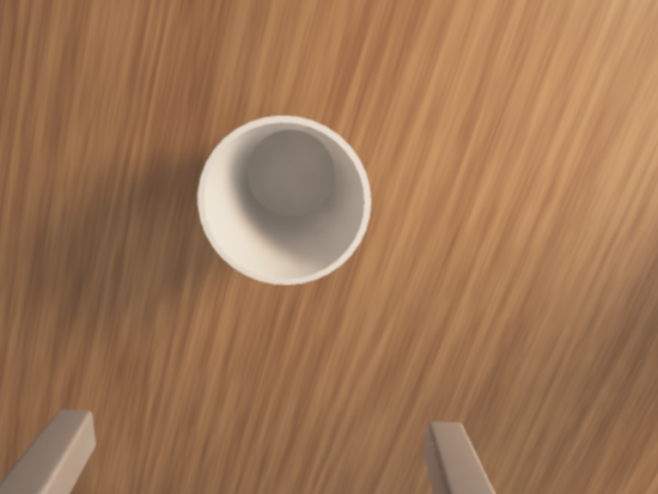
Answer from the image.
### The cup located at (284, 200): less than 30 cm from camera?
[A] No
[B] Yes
A

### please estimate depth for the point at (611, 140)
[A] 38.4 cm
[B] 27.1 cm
A

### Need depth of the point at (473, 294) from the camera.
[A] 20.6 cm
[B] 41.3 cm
B

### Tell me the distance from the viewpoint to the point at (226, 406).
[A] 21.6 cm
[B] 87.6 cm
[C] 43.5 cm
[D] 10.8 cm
C

